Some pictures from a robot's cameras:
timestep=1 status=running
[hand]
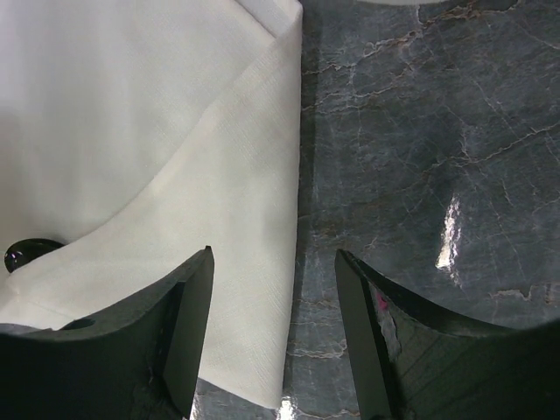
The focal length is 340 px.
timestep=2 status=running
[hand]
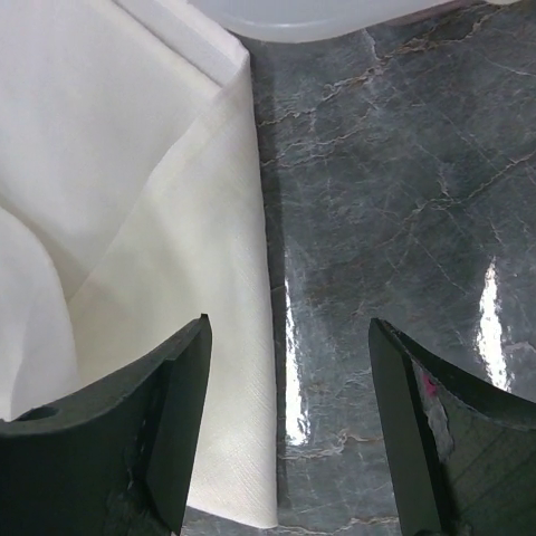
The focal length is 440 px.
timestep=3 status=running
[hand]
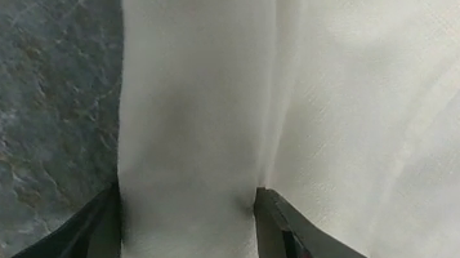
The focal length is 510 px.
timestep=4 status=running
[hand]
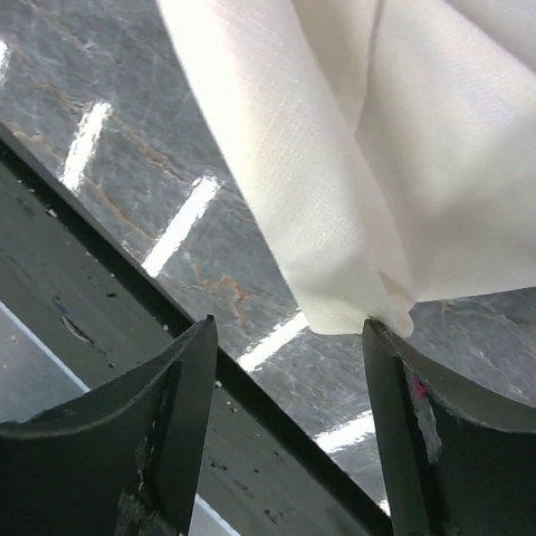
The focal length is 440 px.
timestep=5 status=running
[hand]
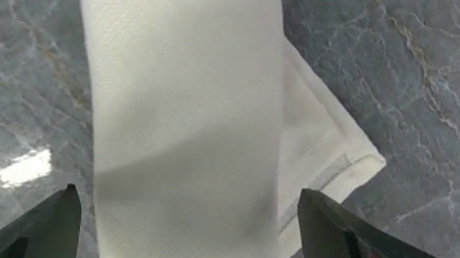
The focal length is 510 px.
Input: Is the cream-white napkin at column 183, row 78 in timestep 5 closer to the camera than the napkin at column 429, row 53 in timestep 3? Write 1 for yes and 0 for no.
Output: 1
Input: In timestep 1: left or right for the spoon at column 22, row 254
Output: left
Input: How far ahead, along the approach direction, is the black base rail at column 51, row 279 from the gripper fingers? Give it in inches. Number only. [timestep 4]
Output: 3.6
